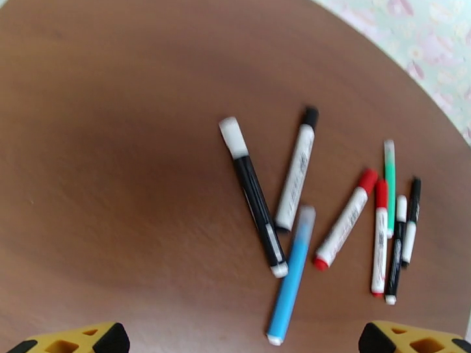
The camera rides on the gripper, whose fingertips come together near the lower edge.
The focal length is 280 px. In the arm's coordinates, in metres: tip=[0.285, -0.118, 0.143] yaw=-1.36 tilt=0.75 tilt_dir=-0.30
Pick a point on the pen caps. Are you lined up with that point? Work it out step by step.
Pen caps: pixel (311, 116)
Spot straight below the gripper: (178, 288)
Error right in the image ≈ 0.132 m
Error up in the image ≈ 0.173 m
Image right, in the arm's axes = (cos(yaw), sin(yaw)) = (cos(-1.36), sin(-1.36)) = (0.209, -0.978)
Image up, in the arm's axes = (-sin(yaw), cos(yaw)) = (0.978, 0.209)
Move = error right × image right + error up × image up = 0.132 × (0.209, -0.978) + 0.173 × (0.978, 0.209) = (0.197, -0.093) m
Target = tip + move = (0.285, -0.118) + (0.197, -0.093) = (0.482, -0.211) m
Length of the move = √(0.197² + (-0.093)²) = 0.218 m
Lined up (within 0.02 m)? 0.218 ≥ 0.02, so no
